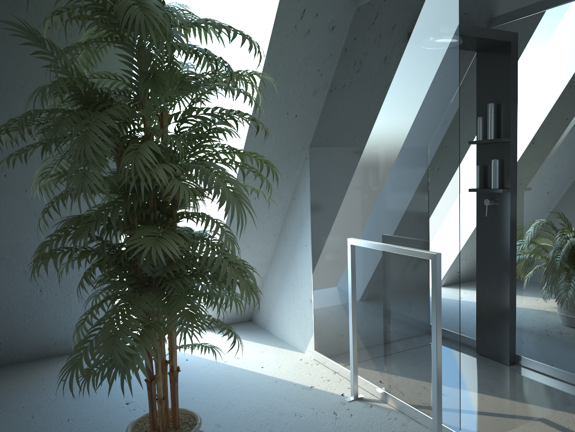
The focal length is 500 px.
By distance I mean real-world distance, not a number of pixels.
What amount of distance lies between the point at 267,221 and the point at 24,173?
1525mm

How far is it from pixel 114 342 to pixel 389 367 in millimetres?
1578

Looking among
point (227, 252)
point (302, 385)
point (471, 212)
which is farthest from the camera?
point (471, 212)

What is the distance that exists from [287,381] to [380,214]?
114 centimetres

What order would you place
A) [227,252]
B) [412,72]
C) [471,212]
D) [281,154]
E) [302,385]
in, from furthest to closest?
[471,212] > [281,154] > [302,385] > [412,72] > [227,252]

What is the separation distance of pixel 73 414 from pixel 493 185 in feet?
8.77

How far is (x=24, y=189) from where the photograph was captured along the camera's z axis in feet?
8.29

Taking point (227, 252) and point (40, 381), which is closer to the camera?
point (227, 252)

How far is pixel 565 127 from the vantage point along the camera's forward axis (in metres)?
2.69

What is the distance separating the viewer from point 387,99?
2.43m

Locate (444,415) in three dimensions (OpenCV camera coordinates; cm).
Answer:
(70, 89, 224)

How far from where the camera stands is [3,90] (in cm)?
217

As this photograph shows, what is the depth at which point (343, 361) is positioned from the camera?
9.64 ft

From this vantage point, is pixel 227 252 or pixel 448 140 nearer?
pixel 227 252

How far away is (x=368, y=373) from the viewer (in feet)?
8.95

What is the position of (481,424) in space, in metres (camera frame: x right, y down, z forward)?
(0.91, 0.98, 2.35)

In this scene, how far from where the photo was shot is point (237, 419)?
247cm

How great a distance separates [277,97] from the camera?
2.78 m

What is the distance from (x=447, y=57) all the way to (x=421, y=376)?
1.44m

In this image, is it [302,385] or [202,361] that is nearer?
[302,385]

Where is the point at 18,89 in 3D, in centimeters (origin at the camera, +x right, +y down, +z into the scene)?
(-119, -56, 220)

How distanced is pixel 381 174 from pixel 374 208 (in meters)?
0.19

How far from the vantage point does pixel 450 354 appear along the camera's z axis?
2.18 m
